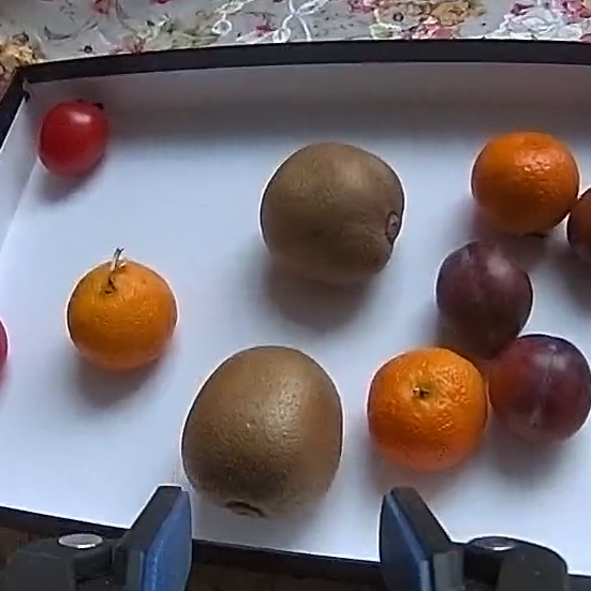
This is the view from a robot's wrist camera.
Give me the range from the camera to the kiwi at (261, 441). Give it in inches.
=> About 9.6 in.
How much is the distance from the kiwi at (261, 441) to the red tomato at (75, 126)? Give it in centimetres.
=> Somewhere around 18.9 cm.
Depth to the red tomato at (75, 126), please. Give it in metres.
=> It's 0.353 m away.
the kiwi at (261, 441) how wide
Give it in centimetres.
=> roughly 5.1 cm
